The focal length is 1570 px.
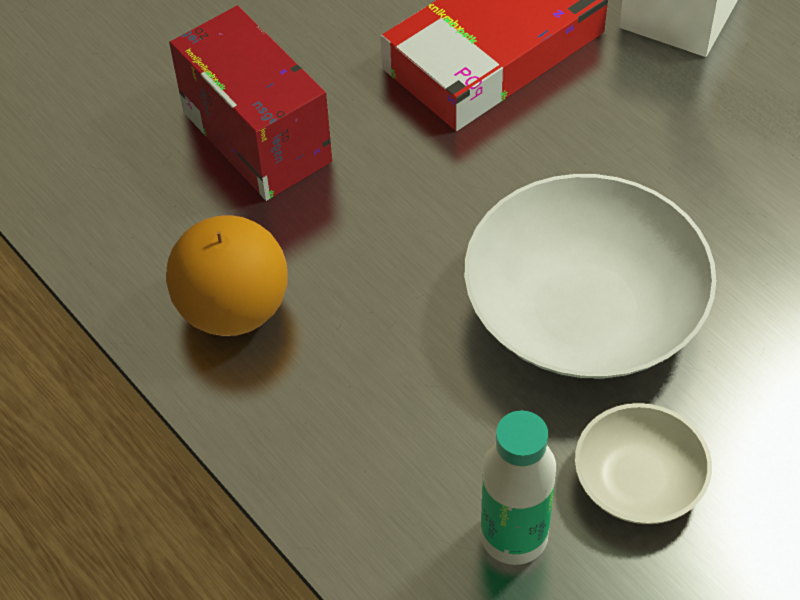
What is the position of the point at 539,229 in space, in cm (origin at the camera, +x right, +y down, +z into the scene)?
(10.1, -5.1, 113.9)

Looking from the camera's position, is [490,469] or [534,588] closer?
[490,469]

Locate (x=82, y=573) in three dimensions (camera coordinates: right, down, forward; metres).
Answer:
(-0.410, 0.353, 2.031)

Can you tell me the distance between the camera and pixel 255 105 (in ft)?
3.719

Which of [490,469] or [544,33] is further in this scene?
[544,33]

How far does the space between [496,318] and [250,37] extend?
28.7 centimetres

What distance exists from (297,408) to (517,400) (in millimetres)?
151

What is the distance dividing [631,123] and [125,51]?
41.2 centimetres

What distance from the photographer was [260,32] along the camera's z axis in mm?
1176

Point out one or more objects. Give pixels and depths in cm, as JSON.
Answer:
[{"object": "bowl", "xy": [643, 463], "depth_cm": 104.2}]

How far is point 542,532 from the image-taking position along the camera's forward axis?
3.228 feet

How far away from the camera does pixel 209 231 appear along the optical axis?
1072 millimetres

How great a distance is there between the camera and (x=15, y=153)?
1.217m

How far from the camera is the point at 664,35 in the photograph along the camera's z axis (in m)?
1.259

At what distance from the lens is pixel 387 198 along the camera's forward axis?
118.2 centimetres

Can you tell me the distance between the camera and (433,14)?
1.238m

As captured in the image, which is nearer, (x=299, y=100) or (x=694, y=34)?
(x=299, y=100)

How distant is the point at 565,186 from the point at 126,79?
373mm
